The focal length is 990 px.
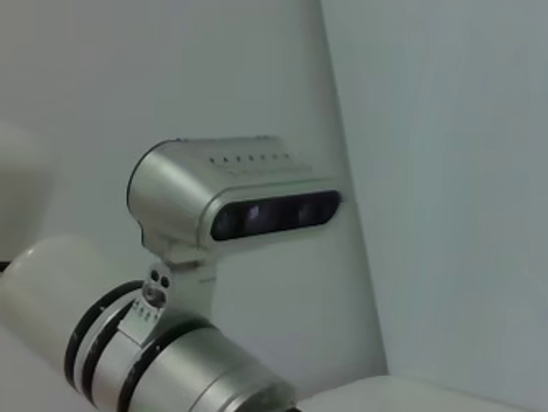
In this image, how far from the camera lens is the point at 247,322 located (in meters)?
0.94

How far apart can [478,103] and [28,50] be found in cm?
37.6

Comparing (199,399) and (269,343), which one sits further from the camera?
(269,343)

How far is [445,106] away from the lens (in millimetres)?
793

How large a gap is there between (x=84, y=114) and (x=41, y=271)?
38.6 centimetres

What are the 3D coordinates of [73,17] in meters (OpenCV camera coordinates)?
(-0.171, -0.160, 0.860)

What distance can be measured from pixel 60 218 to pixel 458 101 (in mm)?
352

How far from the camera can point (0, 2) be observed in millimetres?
838

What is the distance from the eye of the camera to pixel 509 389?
31.65 inches

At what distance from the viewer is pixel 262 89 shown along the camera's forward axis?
0.92 metres

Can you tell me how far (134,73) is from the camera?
2.891ft

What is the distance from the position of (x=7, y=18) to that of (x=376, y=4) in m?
0.31

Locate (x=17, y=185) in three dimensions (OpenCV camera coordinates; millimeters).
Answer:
(-127, -10, 499)

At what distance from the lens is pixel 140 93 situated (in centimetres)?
88.5

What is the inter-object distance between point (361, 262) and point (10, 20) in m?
0.39

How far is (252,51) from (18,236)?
45.1 cm

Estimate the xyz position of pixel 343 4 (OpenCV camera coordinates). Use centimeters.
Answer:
(6.1, -17.9, 88.8)

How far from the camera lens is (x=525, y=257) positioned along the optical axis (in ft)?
2.46

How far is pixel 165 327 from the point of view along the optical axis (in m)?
0.47

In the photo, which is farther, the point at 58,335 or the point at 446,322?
the point at 446,322
